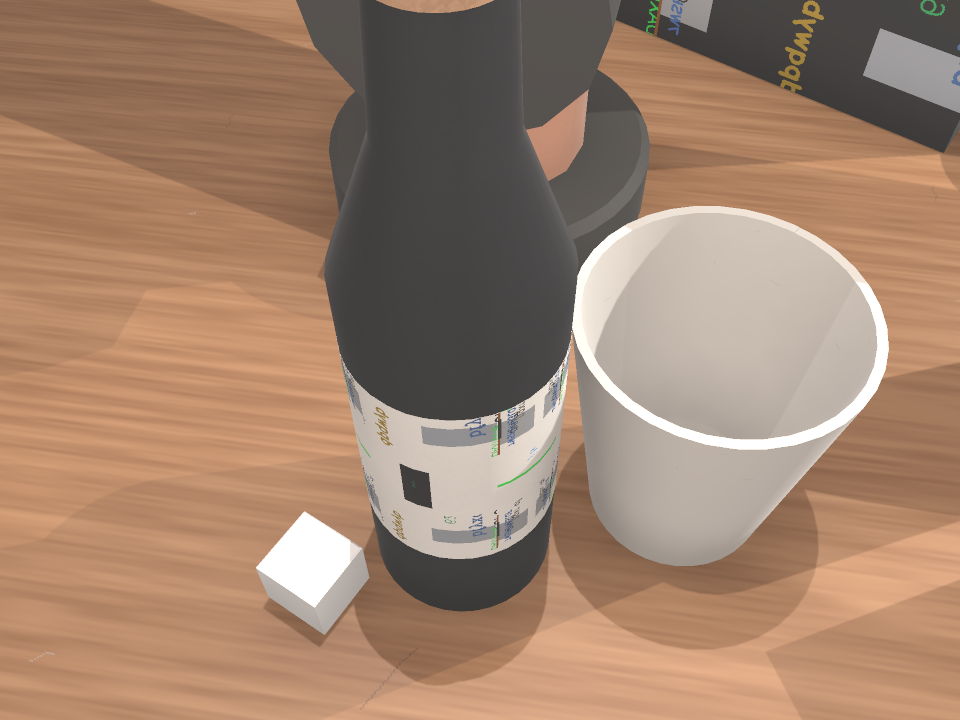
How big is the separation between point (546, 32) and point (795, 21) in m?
0.207

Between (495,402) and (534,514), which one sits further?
(534,514)

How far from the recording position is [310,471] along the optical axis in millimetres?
355

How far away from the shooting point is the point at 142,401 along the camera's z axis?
1.226 ft

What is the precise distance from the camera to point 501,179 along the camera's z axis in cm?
19.3

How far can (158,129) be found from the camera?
47.0cm

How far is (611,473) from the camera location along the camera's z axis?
29.7cm

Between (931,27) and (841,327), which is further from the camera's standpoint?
(931,27)

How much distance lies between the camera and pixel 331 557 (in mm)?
308

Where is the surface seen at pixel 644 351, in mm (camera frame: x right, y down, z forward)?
(57, -3, 335)

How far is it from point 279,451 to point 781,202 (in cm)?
24.6

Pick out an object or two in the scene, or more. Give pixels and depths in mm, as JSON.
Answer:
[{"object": "block", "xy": [314, 572], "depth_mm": 305}]

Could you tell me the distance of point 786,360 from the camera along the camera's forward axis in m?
0.316

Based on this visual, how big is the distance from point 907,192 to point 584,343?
24.9 centimetres

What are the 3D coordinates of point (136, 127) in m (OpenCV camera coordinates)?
(-0.166, -0.113, 0.471)

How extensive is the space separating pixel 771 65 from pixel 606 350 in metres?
0.238

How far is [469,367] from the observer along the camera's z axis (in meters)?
0.214

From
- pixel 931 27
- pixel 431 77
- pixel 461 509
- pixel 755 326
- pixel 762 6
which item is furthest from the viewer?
pixel 762 6
